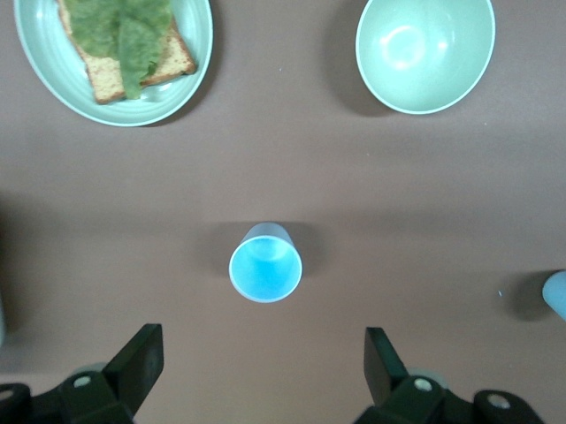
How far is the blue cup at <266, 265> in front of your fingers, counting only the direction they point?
10.8 in
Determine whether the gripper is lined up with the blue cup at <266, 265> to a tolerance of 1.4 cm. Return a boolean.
False
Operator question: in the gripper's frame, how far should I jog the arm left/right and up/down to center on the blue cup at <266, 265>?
0.6 in to the left / 1.0 in down
